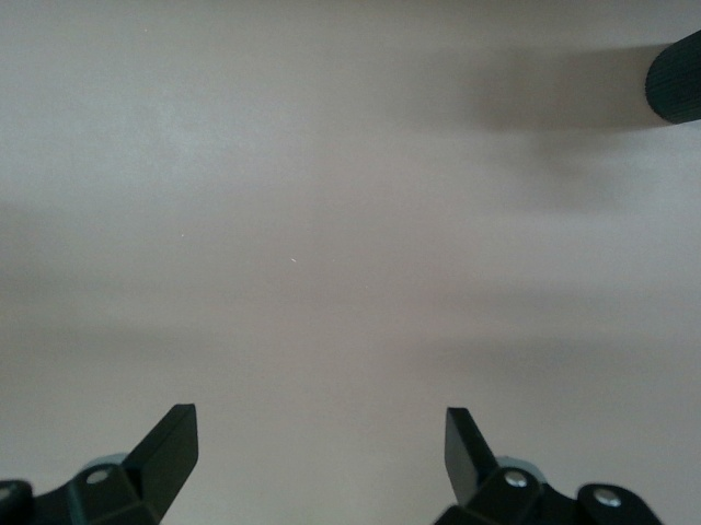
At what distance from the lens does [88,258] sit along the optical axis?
1.863 feet

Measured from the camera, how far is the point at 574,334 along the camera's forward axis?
0.570m

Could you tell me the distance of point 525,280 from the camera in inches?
22.03

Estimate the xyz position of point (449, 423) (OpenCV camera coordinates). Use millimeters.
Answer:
(32, 53, 141)

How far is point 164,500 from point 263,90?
500 millimetres

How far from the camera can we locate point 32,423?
609mm

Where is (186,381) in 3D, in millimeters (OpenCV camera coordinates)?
(-234, 165, 594)

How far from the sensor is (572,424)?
23.28 inches

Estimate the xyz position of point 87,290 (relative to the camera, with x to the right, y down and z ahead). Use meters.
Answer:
(-0.364, 0.036, 0.575)

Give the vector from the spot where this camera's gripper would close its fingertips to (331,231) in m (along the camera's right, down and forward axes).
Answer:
(-0.018, -0.103, 0.391)

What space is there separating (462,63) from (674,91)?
0.772ft

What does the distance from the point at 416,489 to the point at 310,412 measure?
194 mm

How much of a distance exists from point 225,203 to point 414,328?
0.987ft

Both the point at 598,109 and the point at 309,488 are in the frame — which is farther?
the point at 309,488

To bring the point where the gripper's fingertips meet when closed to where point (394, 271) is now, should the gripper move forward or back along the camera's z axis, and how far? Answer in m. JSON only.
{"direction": "forward", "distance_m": 0.398}

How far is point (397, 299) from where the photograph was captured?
56.8 cm

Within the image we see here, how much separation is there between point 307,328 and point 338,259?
10.5 cm

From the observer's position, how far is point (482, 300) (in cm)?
56.5

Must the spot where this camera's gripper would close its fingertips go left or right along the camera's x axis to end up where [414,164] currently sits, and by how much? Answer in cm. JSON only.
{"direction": "right", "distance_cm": 8.9}

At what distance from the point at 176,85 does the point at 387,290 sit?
1.228 ft

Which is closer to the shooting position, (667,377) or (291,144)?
(291,144)

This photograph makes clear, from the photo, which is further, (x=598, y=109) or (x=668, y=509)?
(x=668, y=509)

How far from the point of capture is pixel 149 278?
57.0 cm

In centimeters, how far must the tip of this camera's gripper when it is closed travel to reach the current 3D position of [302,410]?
46.2

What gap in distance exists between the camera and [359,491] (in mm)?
616
